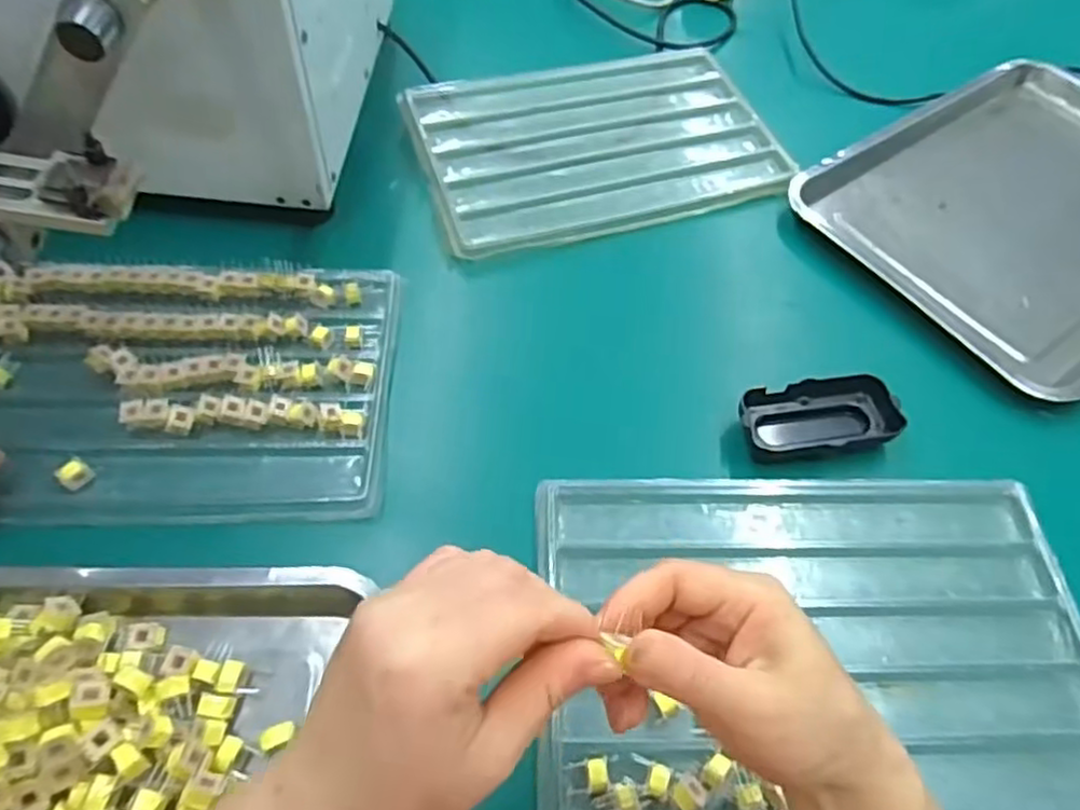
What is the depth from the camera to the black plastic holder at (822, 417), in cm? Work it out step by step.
Edge pixels: (741, 427), (899, 406)
Physical size across the line of sight ≈ 11.3 cm
Apparent size = √((899 − 741)² + (427 − 406)²) = 159 px
Focal length ≈ 720 px
Distance from the camera = focal length × physical size / apparent size = 720 × 11.3 / 159 = 51.2 cm
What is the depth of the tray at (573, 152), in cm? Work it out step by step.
Edge pixels: (427, 175), (764, 122)
Physical size across the line of sight ≈ 31.9 cm
Apparent size = √((764 − 427)² + (175 − 122)²) = 341 px
Distance from the camera = focal length × physical size / apparent size = 720 × 31.9 / 341 = 67.4 cm
